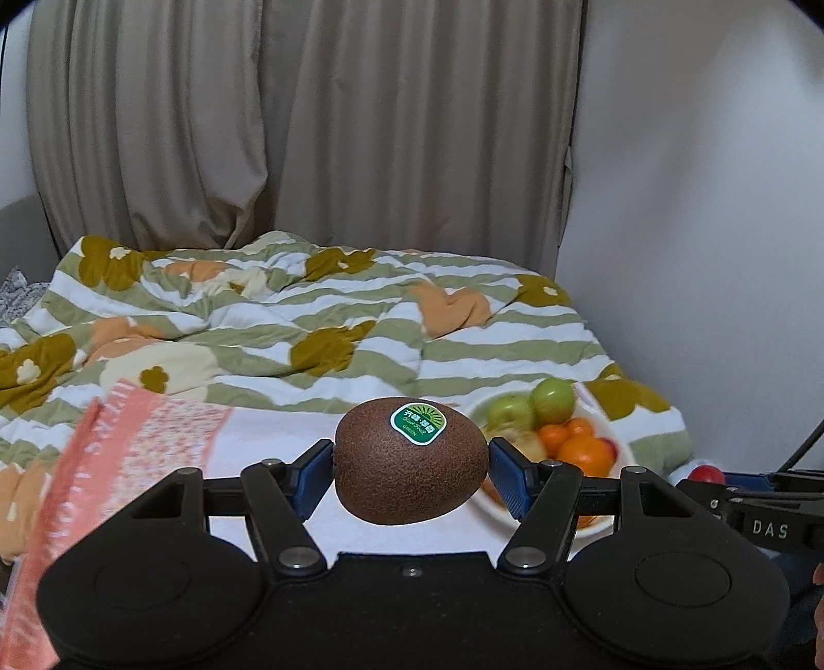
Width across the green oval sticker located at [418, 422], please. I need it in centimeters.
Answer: 1.8cm
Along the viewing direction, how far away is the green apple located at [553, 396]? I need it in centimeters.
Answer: 39.9cm
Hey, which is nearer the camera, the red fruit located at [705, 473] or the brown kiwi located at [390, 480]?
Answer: the brown kiwi
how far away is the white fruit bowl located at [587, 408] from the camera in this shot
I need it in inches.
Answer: 16.8in
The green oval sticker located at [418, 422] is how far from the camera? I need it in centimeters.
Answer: 13.9cm
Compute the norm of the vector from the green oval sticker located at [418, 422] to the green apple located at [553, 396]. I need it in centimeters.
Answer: 30.2cm
